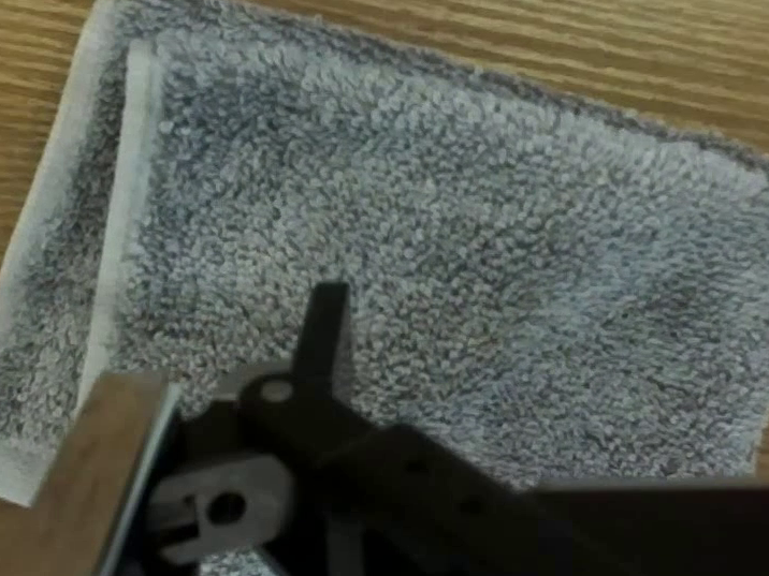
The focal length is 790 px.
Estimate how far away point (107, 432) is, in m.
0.104
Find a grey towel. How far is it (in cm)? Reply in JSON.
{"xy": [561, 239], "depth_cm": 21.7}
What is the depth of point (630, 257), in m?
0.221
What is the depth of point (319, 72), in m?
0.198
